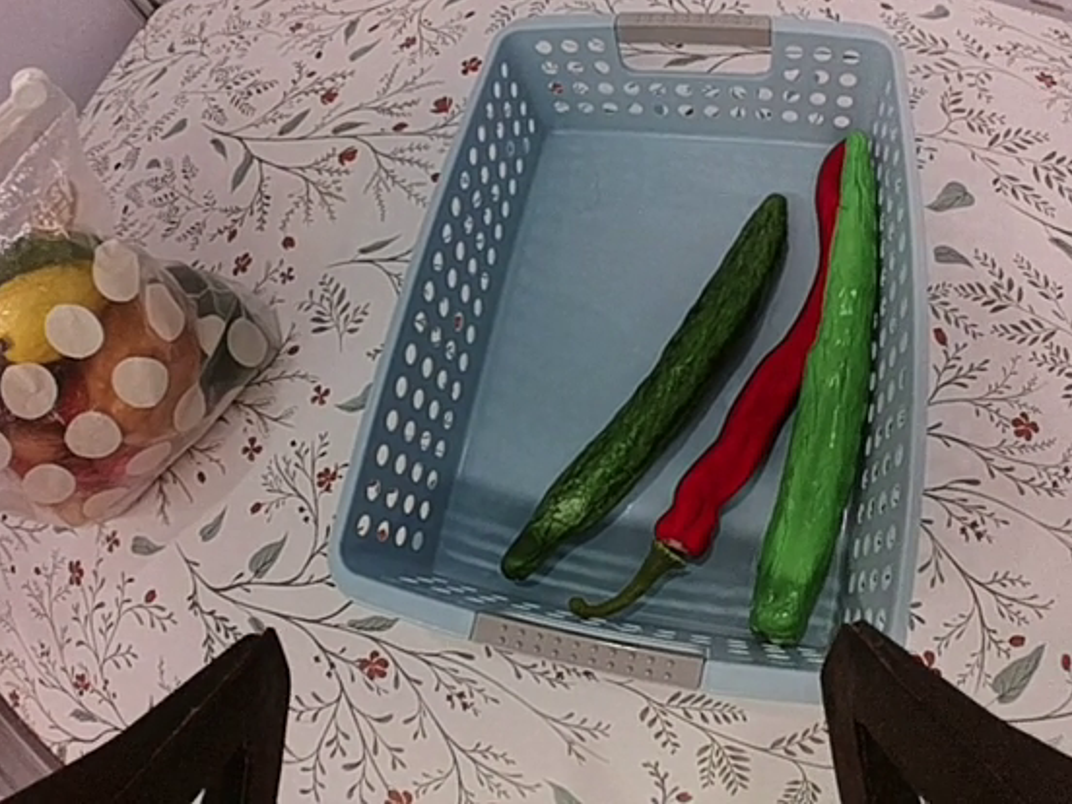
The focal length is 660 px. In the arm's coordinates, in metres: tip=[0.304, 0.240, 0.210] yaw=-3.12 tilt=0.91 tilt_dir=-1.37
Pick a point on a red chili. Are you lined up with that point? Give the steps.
Red chili: pixel (766, 401)
Where the gripper would land if lowered straight down: (638, 647)
Gap right in the picture ~ 0.056 m
Gap up in the picture ~ 0.100 m
Picture right, in the arm's axes = (cos(yaw), sin(yaw)) = (cos(-3.12), sin(-3.12)) = (-1.000, -0.022)
Picture up, in the arm's axes = (-sin(yaw), cos(yaw)) = (0.022, -1.000)
Move = gap right * picture right + gap up * picture up = 0.056 * (-1.000, -0.022) + 0.100 * (0.022, -1.000) = (-0.054, -0.101) m
New position = tip + move = (0.304, 0.240) + (-0.054, -0.101) = (0.250, 0.139) m
Length of the move = sqrt((-0.054)**2 + (-0.101)**2) = 0.115 m
Lined up (within 0.02 m)? 0.115 >= 0.02, so no
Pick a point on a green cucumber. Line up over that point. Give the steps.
Green cucumber: pixel (618, 455)
Where the gripper would land if lowered straight down: (638, 647)
Gap right in the picture ~ -0.010 m
Gap up in the picture ~ 0.079 m
Picture right, in the arm's axes = (cos(yaw), sin(yaw)) = (cos(-3.12), sin(-3.12)) = (-1.000, -0.022)
Picture up, in the arm's axes = (-sin(yaw), cos(yaw)) = (0.022, -1.000)
Move = gap right * picture right + gap up * picture up = -0.010 * (-1.000, -0.022) + 0.079 * (0.022, -1.000) = (0.012, -0.079) m
New position = tip + move = (0.304, 0.240) + (0.012, -0.079) = (0.316, 0.161) m
Length of the move = sqrt(0.012**2 + (-0.079)**2) = 0.080 m
Lined up before moving (within 0.02 m)? 0.080 >= 0.02, so no
